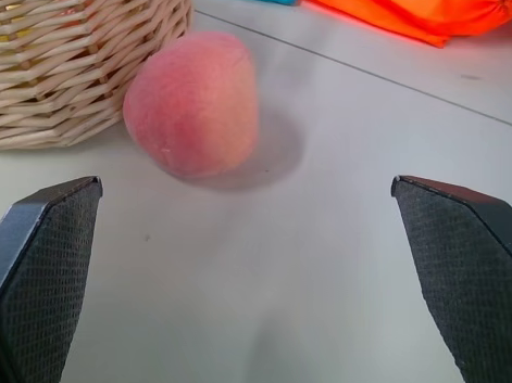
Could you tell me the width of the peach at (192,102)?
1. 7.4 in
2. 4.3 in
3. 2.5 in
3
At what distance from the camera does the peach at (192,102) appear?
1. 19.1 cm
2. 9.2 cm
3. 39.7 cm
1
